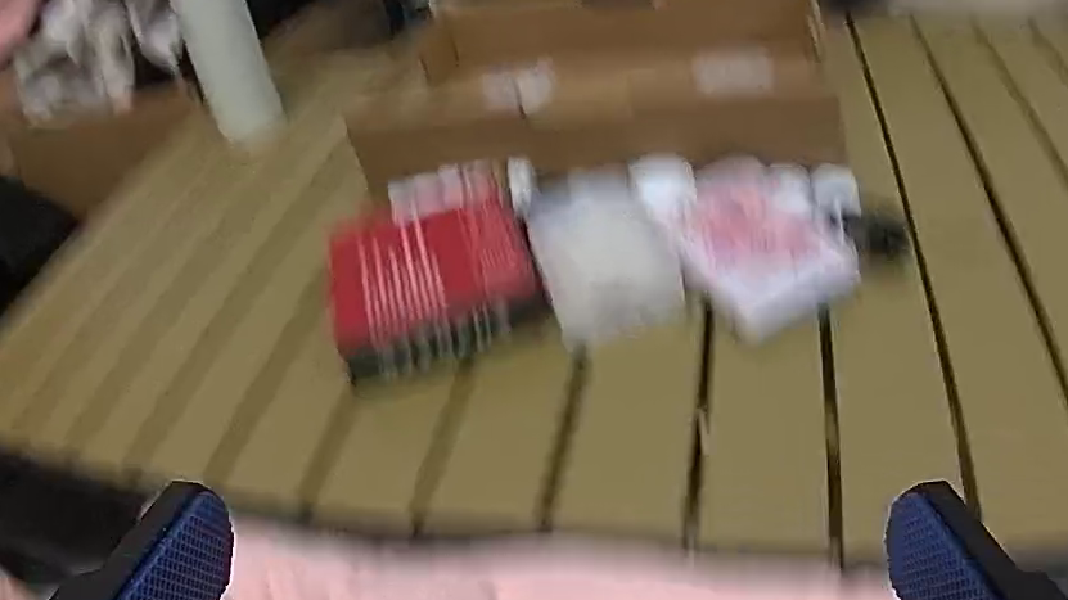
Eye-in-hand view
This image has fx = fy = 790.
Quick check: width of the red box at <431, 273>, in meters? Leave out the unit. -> 0.109
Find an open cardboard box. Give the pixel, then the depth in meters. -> <612, 67>, 0.631 metres
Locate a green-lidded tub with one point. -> no green-lidded tub in view
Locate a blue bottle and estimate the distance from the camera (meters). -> not in frame
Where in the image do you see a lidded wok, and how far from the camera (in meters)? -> not in frame
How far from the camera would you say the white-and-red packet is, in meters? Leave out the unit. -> 0.397
